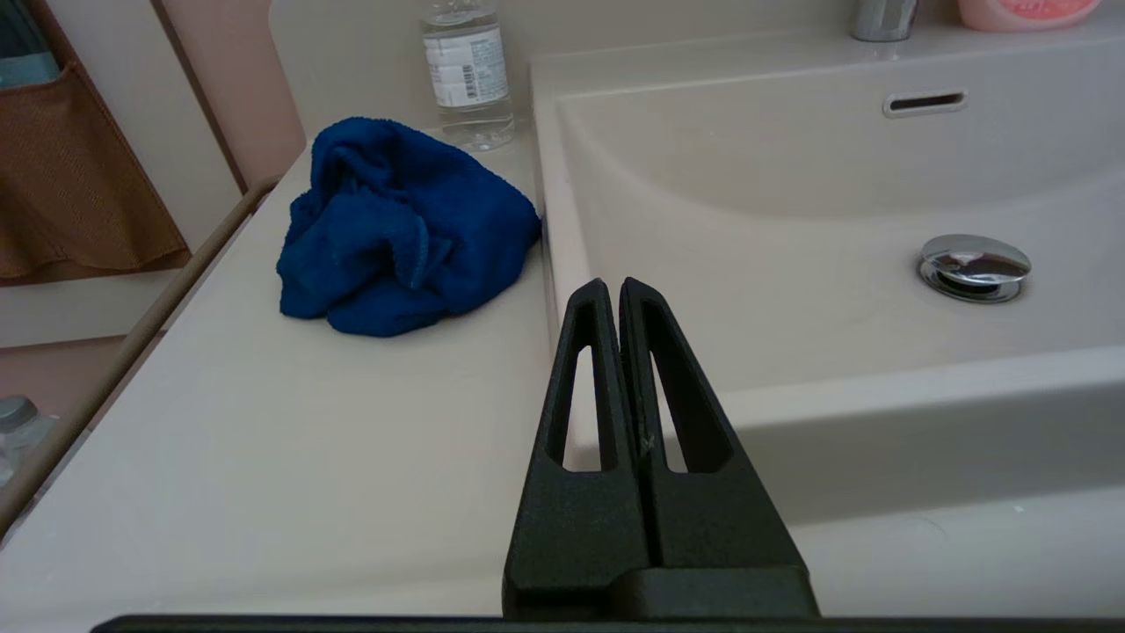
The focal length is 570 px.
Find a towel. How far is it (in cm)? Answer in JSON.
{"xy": [400, 229], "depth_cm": 26.7}
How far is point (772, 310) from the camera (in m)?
0.395
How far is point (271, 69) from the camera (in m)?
0.539
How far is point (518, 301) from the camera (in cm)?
32.3
